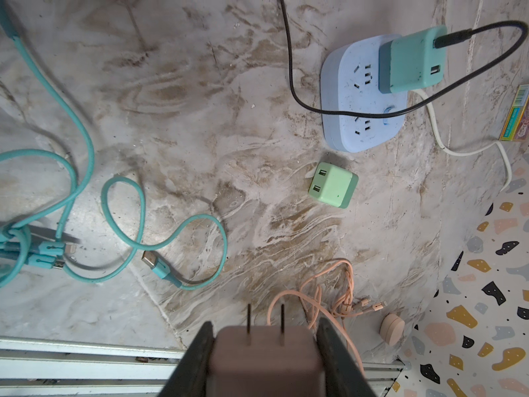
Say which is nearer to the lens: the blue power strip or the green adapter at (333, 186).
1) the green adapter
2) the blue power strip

2) the blue power strip

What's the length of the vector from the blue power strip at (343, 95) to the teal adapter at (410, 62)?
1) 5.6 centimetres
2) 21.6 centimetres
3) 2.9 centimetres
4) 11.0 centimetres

1) 5.6 centimetres

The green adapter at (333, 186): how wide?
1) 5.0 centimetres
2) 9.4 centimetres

1) 5.0 centimetres

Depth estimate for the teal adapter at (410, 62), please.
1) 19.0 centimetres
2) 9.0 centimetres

1) 19.0 centimetres

